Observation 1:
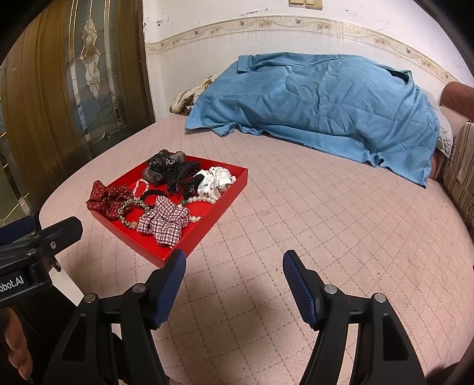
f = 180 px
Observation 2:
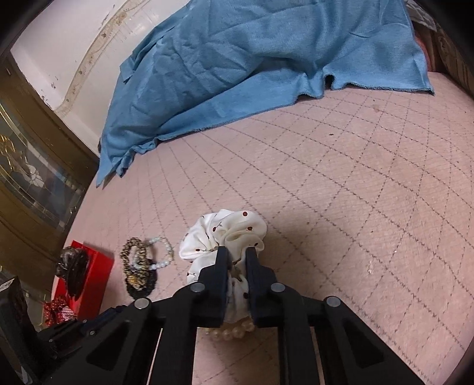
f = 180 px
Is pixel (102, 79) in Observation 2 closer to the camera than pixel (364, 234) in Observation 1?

Nope.

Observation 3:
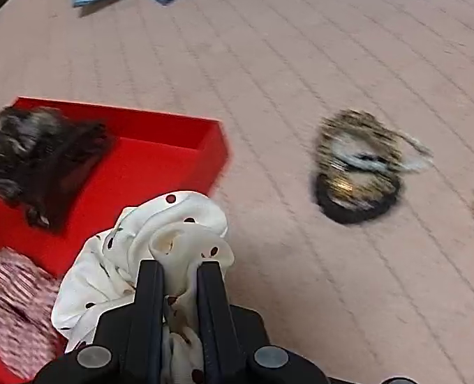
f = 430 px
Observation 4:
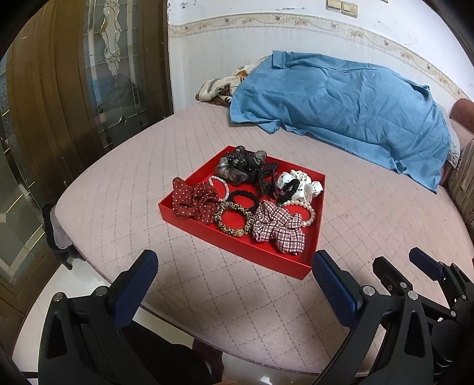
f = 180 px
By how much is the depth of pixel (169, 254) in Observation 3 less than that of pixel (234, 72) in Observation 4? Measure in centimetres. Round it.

67 centimeters.

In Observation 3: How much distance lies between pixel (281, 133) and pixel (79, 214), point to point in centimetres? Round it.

Around 17 centimeters.

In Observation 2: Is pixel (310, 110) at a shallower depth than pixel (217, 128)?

Yep.

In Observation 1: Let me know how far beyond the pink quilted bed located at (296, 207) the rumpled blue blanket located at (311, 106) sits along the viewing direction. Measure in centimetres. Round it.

Around 18 centimeters.

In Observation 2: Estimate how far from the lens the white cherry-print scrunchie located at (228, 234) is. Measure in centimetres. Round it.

Around 13 centimeters.

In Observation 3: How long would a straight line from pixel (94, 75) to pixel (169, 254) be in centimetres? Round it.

Around 37 centimeters.

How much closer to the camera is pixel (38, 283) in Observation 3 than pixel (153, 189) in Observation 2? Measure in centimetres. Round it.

6 centimeters.

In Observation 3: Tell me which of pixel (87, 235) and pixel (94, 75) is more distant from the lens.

Pixel (94, 75).

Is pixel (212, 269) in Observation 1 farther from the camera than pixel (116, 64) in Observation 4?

Nope.

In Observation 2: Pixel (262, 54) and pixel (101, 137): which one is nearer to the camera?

Pixel (262, 54).

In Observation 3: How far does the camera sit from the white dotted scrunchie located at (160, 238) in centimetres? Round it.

Around 13 centimeters.

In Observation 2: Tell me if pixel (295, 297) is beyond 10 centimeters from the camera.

Nope.

